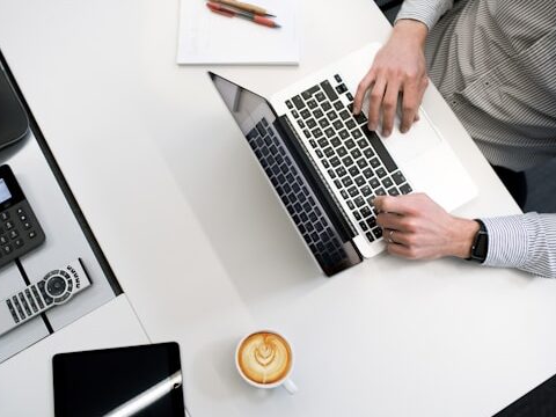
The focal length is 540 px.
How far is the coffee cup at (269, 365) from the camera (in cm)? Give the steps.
Edge pixels: (234, 361), (293, 361)
True span ≈ 8.5 cm
Span in pixels = 293 − 234 = 59 px
Distance = focal length × true span / span in pixels = 540 × 8.5 / 59 = 77.8 cm
